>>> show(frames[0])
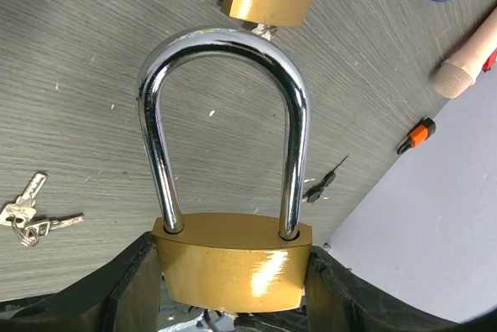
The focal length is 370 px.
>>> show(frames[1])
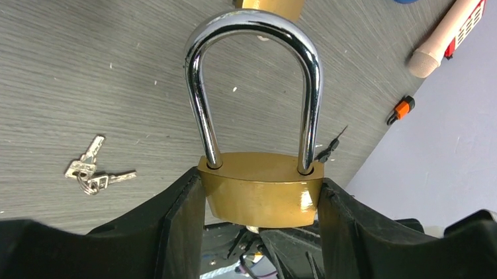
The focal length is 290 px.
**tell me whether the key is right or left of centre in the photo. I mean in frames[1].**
left

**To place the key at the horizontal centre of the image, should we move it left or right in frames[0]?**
right

